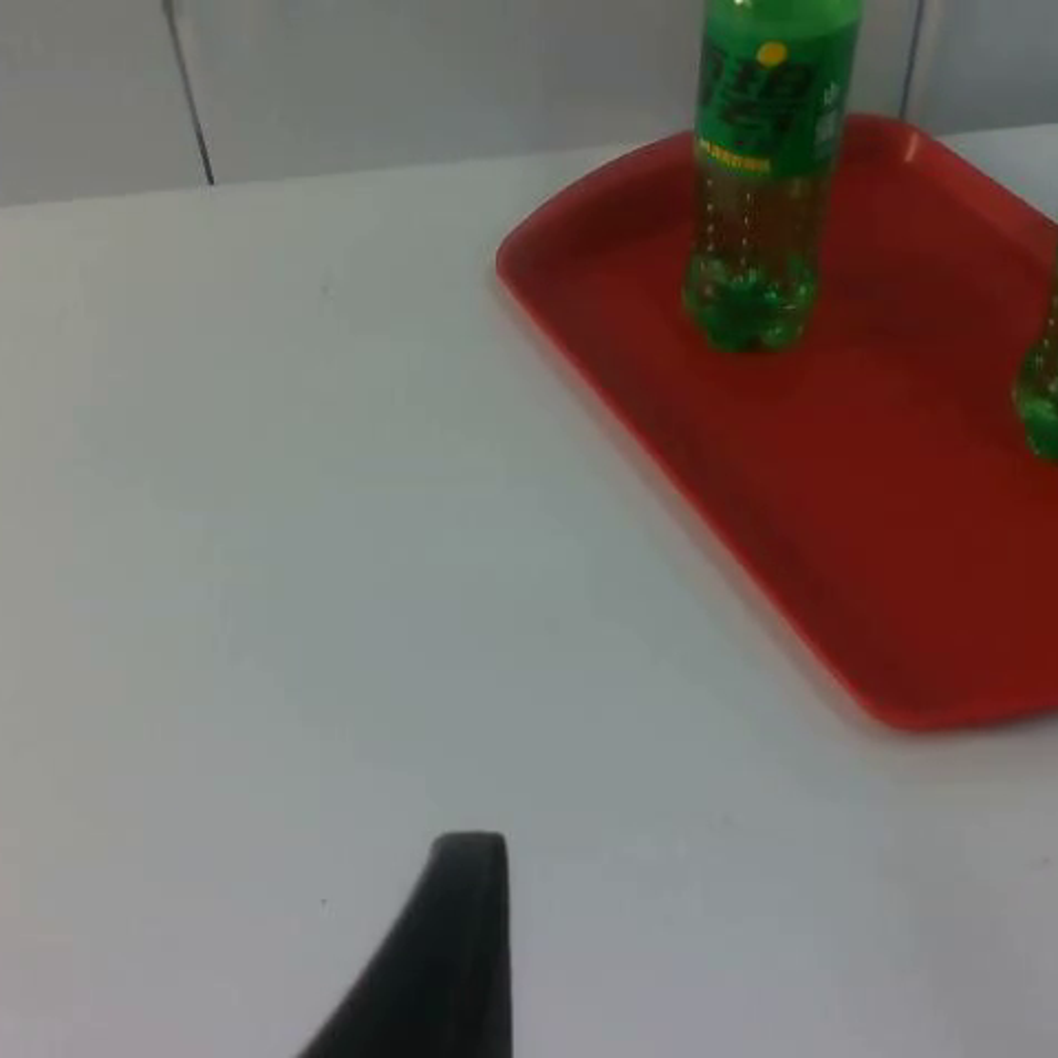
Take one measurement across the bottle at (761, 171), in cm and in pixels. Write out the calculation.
True span ≈ 5.5 cm
Endpoints: (698, 166), (830, 178)
Span in the image = sqrt((830 - 698)^2 + (178 - 166)^2) = 133 px
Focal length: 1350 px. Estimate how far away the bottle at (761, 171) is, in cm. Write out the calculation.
Depth = focal length * true span / span in the image = 1350 * 5.5 / 133 = 55.8 cm
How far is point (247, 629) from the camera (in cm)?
53.2
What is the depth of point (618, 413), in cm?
58.8
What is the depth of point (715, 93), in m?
0.550
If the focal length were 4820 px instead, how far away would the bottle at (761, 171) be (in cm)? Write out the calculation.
Depth = focal length * true span / span in the image = 4820 * 5.5 / 133 = 199.3 cm
